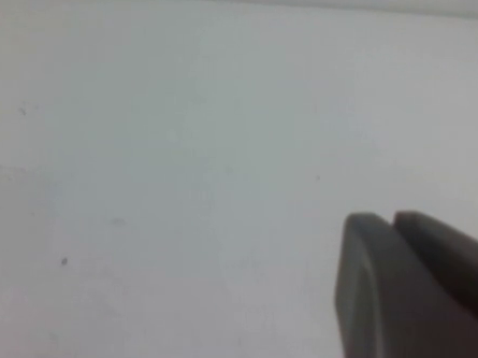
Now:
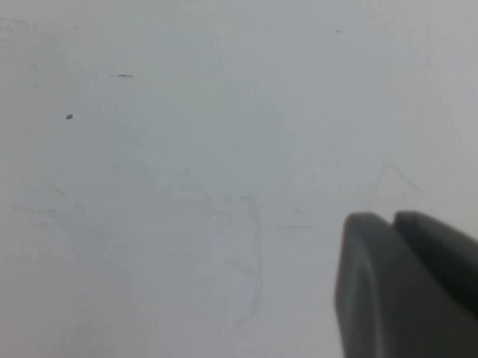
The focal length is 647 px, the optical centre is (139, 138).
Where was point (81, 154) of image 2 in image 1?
[72, 296]
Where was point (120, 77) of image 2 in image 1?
[110, 220]
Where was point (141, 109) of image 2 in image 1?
[129, 250]
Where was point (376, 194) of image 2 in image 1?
hidden
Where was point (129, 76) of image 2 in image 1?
[118, 219]
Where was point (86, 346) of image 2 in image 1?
out of view
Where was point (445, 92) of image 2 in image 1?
hidden
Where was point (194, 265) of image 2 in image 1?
out of view
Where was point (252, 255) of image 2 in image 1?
out of view
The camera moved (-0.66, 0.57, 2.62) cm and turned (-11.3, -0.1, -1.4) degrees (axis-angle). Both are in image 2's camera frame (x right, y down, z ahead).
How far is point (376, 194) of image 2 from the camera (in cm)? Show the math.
In image 1: hidden, so can't triangulate
Estimated depth ≈ 30.5 cm
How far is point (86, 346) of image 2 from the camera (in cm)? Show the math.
In image 1: out of view, so can't triangulate
Estimated depth ≈ 24.2 cm
